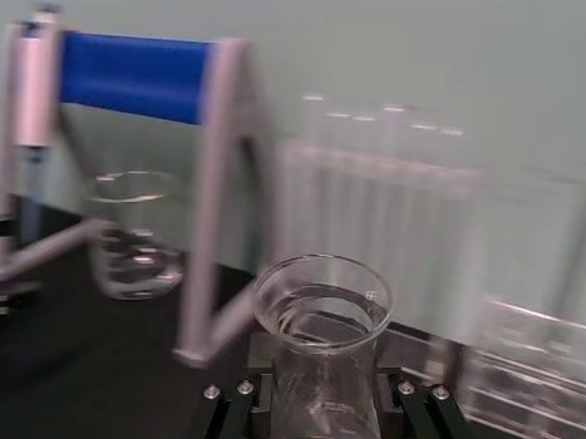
**The point at x=294, y=201 — depth? Measure in inches. Leave out the unit.**
17.3

**The point at x=581, y=311 — depth? Measure in inches. Leave out the unit.**
16.0

**The point at x=365, y=179 — depth? Measure in inches. Leave out the unit.**
16.9

**The point at x=463, y=49 — depth? Measure in inches. Leave out the unit.**
14.9

**The point at x=102, y=220 — depth? Measure in inches. Leave out the unit.**
19.3

**The point at x=57, y=325 — depth? Measure in inches. Leave out the unit.**
18.9

